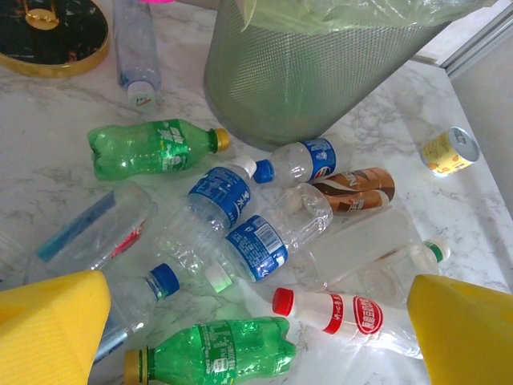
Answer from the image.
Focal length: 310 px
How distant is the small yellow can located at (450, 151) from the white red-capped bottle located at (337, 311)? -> 37.9 cm
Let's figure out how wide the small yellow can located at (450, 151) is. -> 9.7 cm
